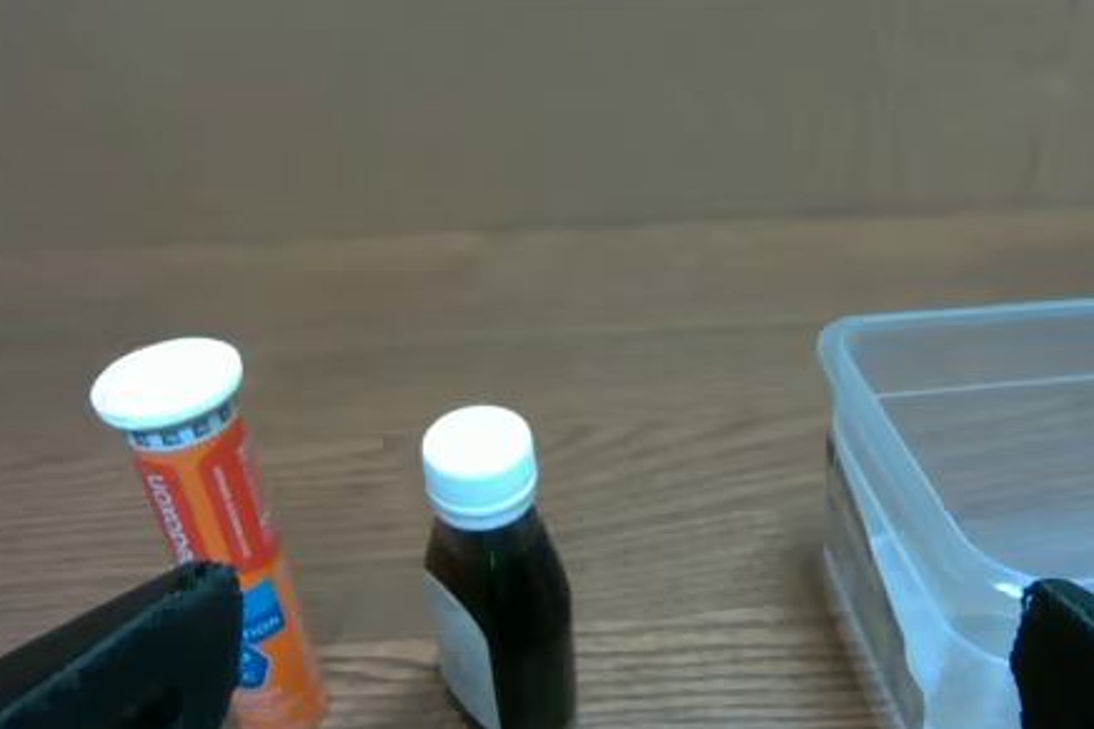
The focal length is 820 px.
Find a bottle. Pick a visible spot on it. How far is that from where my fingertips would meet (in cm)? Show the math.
Where the fingertips would meet: at (618, 611), depth ≈ 9.5 cm
Bottle: at (499, 582), depth ≈ 22.0 cm
Ahead = object depth − fingertip depth = 22.0 − 9.5 = 12.5 cm
Right of the fingertips ≈ -3.4 cm
Down from the fingertips ≈ 3.6 cm
Total distance = √(ahead² + right² + down²) = √(12.5² + (-3.4)² + 3.6²) = 13.4 cm
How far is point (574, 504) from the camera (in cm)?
35.4
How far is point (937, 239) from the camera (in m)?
0.589
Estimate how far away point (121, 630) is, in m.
0.074
